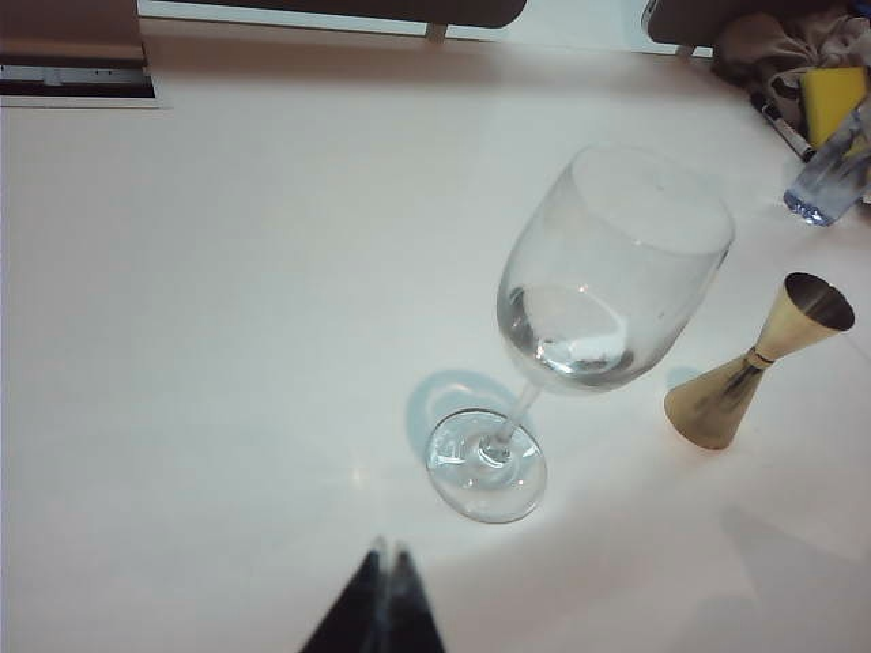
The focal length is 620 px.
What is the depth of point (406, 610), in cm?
8.2
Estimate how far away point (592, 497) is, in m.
0.37
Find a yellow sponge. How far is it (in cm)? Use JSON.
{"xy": [833, 91], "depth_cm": 76.3}
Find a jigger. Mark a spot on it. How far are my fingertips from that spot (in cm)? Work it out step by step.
Where the fingertips would meet: at (386, 575), depth ~ 9.5 cm
Jigger: at (705, 408), depth ~ 41.4 cm
Ahead = object depth - fingertip depth = 41.4 - 9.5 = 31.9 cm
Right of the fingertips ~ 18.2 cm
Down from the fingertips ~ 1.6 cm
Total distance = sqrt(ahead**2 + right**2 + down**2) = sqrt(31.9**2 + 18.2**2 + 1.6**2) = 36.8 cm
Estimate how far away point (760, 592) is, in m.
0.36
